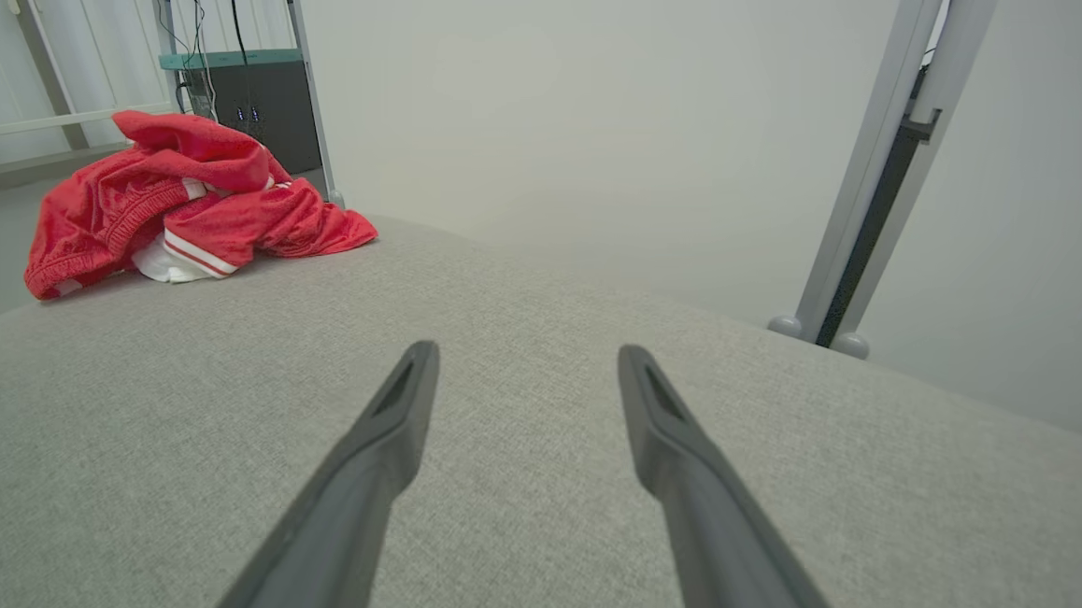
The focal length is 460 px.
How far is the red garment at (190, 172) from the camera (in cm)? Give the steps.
Physical size ~ 12.3 cm
Opposite edges: (183, 115), (202, 269)
Size in pixels = sqrt((202 - 183)**2 + (269 - 115)**2) = 155 px
Distance = focal length * physical size / size in pixels = 460 * 12.3 / 155 = 36.5 cm
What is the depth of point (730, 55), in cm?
50.6
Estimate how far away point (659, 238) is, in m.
0.650
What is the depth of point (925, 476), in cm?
20.9
